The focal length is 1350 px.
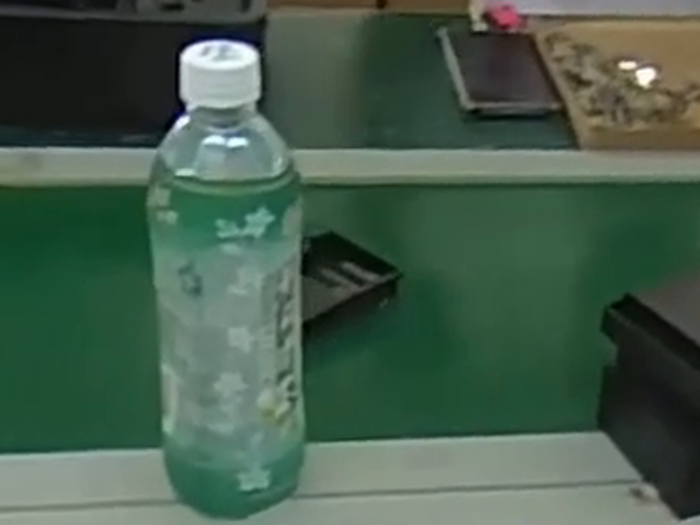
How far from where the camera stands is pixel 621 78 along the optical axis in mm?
1118

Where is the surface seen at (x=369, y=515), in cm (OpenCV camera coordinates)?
(1.1, 13.7, 73.5)

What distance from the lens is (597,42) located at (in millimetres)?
1172

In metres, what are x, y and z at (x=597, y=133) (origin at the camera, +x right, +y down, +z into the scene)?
(0.189, -0.099, 1.016)

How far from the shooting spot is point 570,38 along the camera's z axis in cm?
117.3

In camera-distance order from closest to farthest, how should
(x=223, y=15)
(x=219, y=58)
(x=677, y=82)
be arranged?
1. (x=219, y=58)
2. (x=223, y=15)
3. (x=677, y=82)

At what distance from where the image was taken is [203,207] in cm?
56.3

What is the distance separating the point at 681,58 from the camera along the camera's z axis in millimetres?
1147

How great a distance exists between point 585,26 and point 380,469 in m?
0.600

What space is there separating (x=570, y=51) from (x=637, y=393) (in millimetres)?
560

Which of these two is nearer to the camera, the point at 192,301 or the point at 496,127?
the point at 192,301

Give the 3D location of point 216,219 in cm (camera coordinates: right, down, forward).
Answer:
(-5.4, -1.7, 56.3)

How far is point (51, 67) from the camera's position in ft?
3.354

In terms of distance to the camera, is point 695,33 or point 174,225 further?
point 695,33

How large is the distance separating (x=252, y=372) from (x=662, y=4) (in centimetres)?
79.4

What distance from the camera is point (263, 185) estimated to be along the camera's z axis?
22.18 inches

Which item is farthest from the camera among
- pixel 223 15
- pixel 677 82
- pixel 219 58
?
pixel 677 82

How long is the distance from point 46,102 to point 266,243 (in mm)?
505

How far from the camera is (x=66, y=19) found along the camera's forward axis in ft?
3.328

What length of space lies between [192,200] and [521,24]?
0.698 metres

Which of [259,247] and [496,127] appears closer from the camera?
[259,247]

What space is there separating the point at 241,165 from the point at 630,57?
66.3 centimetres

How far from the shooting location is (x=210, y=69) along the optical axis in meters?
0.554
